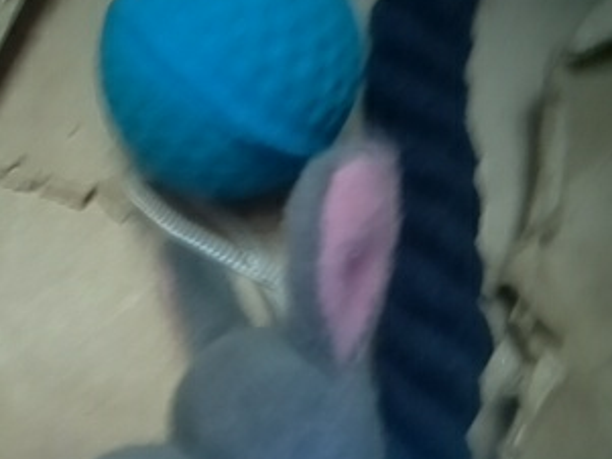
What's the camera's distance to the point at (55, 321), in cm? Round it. 11 cm
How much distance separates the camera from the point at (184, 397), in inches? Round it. 3 in
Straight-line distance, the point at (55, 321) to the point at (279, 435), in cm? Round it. 6 cm
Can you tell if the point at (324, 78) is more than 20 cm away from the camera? no
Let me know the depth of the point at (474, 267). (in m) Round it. 0.11 m
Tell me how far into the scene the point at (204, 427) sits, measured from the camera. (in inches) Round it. 3 in
